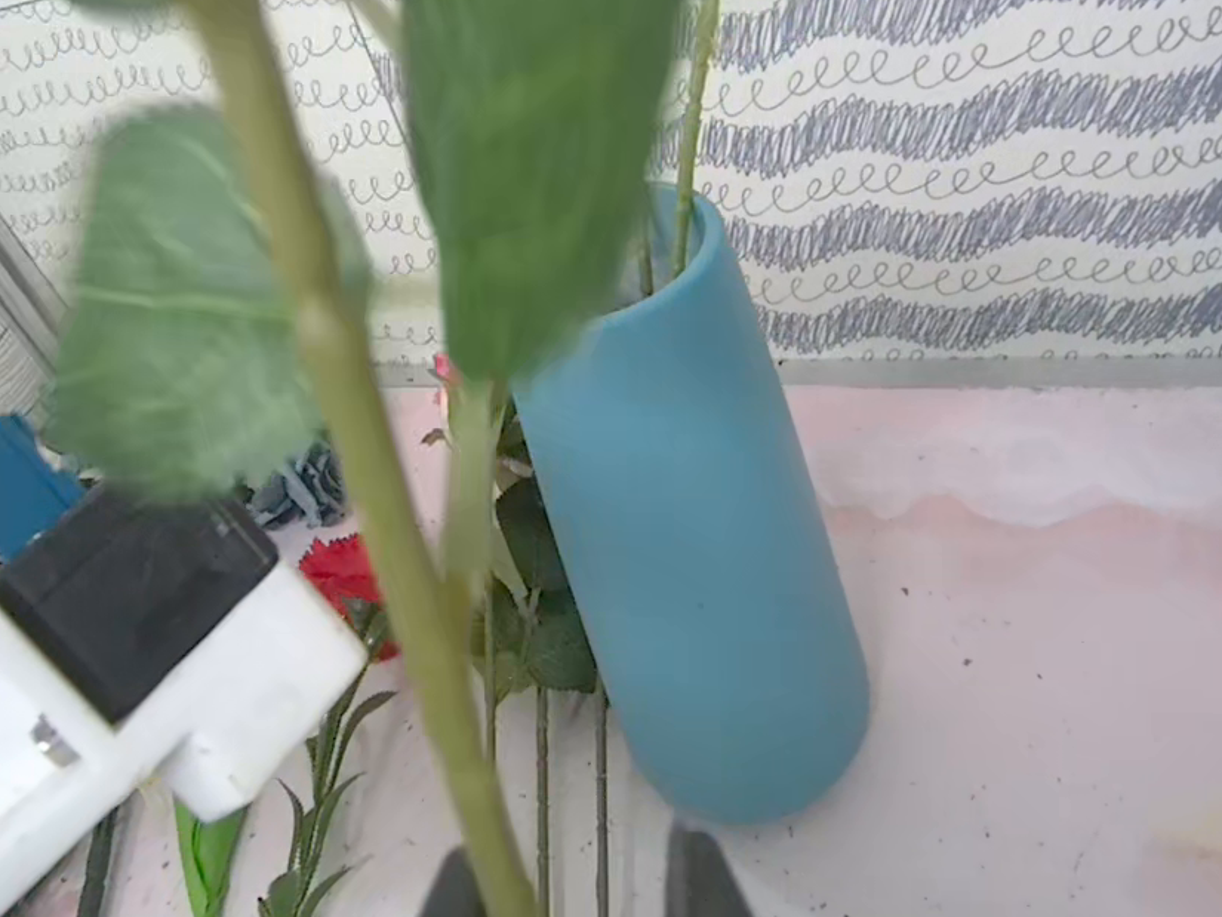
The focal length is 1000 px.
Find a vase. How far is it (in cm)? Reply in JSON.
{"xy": [652, 422], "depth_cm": 27.2}
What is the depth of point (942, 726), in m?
0.377
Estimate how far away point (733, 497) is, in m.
0.292
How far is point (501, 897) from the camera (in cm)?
9.1
